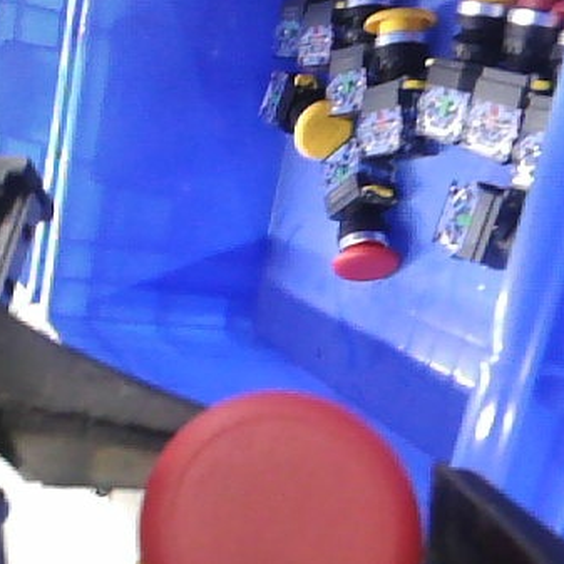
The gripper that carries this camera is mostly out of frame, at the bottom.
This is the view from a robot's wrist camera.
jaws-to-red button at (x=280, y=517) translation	0.3 inches right / 0.5 inches up / 0.5 inches back.
